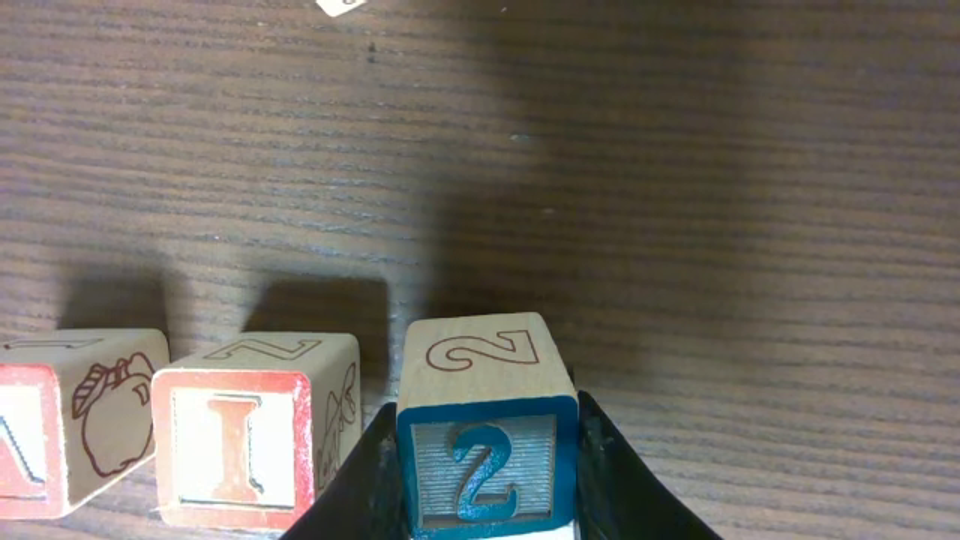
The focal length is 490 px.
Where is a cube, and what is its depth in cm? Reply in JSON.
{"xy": [258, 420], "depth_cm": 8.7}
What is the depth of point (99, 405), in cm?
9.8
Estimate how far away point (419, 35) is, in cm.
10.9
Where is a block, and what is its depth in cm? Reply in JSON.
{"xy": [75, 372], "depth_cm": 9.3}
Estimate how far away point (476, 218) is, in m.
0.112
